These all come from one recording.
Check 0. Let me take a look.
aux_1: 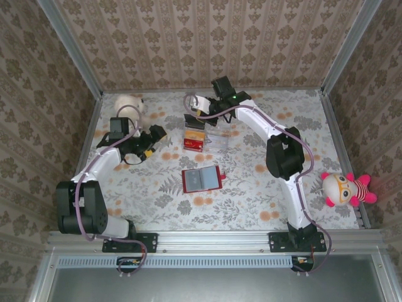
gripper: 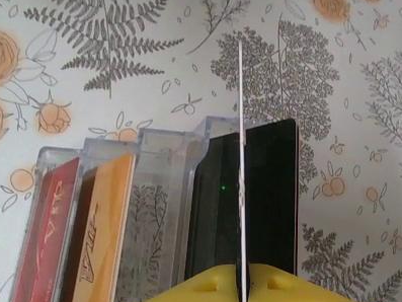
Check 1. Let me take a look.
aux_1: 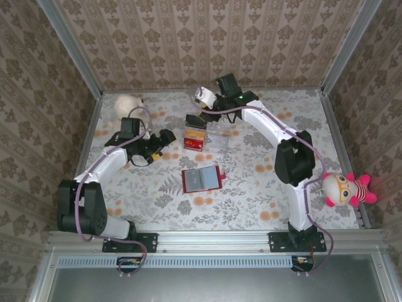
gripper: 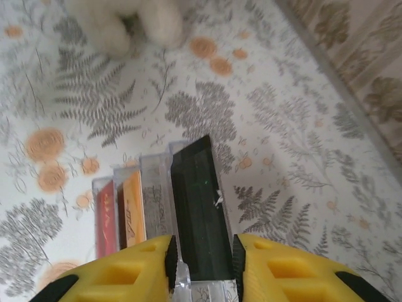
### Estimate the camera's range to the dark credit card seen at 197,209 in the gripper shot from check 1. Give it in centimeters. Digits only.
16.4

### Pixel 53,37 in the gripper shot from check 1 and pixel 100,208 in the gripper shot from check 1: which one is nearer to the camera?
pixel 100,208 in the gripper shot from check 1

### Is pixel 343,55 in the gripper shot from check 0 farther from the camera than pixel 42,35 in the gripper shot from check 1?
nope

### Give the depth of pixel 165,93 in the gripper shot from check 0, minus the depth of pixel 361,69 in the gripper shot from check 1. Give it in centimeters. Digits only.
-9.2

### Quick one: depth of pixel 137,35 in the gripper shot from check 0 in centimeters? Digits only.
26.1

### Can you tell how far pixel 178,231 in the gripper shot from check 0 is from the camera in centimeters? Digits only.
22.7

